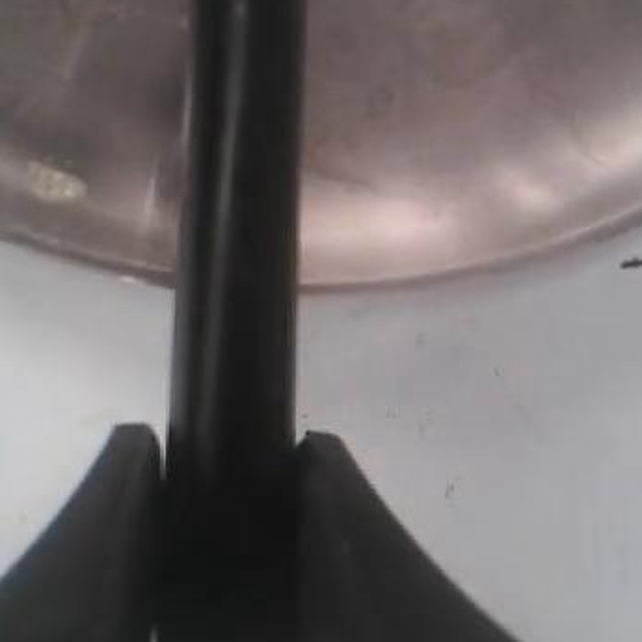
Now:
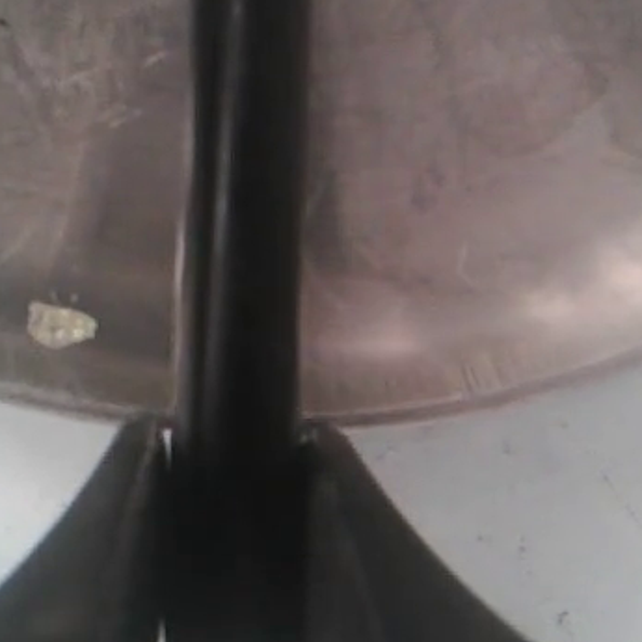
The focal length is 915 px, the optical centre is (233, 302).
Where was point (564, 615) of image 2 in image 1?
[451, 488]
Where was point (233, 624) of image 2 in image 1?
moved
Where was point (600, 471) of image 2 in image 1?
[494, 366]
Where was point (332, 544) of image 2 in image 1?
on the gripper
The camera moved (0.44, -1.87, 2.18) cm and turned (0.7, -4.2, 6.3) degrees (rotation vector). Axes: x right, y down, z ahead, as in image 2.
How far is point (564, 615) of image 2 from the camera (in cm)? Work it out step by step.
Match in image 1: (451, 488)
Lens distortion: small
Corrected for the turn = (451, 488) rotated by (-0.7, 4.2, -6.3) degrees = (544, 474)
Parallax in y = 474 - 615 = -141 px
Pixels from centre = 474 - 302 = 172 px
Depth = (focal length * move down - pixels from centre * move ahead) / parallax = (915 * (-1.87) - 172 * 2.18) / (-141) = (-1711.05 - 374.96) / (-141) = -2086.01 / (-141) = 14.8 cm
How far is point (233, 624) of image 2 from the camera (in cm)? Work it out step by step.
Match in image 1: it moved, so can't triangulate
Depth by eye: about 11.4 cm
